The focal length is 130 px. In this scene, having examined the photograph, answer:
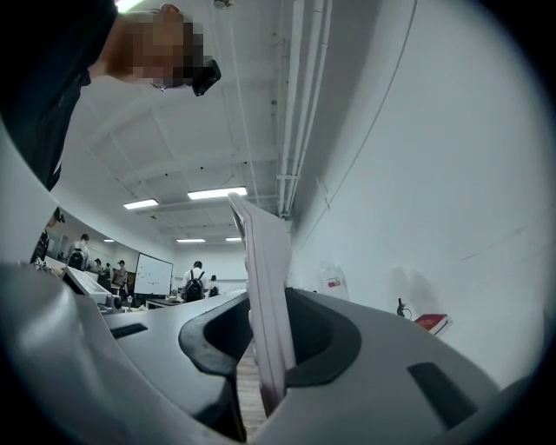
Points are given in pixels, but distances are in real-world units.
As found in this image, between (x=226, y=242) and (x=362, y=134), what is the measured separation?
5370 millimetres

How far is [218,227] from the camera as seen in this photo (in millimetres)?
4771

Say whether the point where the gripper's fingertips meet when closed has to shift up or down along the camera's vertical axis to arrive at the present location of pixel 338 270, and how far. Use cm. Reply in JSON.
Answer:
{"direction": "down", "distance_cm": 56.5}

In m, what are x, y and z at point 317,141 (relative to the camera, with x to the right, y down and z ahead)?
(0.693, -1.372, 1.982)

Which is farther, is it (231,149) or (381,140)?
(231,149)

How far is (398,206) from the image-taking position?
2.313ft

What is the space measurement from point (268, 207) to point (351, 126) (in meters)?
3.02

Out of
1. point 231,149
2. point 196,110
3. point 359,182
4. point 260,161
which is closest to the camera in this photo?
point 359,182

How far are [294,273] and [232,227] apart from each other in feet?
9.52

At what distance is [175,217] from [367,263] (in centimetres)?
546.2

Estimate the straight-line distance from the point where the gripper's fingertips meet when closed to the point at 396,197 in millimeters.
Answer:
1057

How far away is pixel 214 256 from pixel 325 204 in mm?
4858

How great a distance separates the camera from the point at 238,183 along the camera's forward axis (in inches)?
127.52

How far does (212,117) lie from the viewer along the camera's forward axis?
194.3 cm

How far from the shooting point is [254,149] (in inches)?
100.69

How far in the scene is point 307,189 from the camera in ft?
9.01

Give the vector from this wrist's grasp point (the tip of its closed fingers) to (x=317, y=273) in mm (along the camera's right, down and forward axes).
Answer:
(527, 608, 1471)

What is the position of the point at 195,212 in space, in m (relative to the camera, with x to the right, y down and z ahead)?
(-2.691, -0.308, 3.968)

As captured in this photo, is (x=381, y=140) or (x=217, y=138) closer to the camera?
(x=381, y=140)

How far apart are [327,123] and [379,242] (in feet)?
5.55

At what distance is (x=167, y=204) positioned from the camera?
3334mm

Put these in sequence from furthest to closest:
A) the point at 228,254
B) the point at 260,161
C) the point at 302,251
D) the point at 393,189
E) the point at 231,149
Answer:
the point at 228,254 → the point at 302,251 → the point at 260,161 → the point at 231,149 → the point at 393,189

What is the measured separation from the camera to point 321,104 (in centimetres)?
162.2

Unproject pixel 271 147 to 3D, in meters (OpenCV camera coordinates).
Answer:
(-0.115, -1.597, 2.596)

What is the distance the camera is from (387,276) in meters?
0.79

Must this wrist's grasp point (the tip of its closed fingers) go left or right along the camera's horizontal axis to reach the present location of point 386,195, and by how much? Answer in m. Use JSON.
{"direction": "right", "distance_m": 0.829}

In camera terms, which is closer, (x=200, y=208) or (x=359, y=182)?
(x=359, y=182)
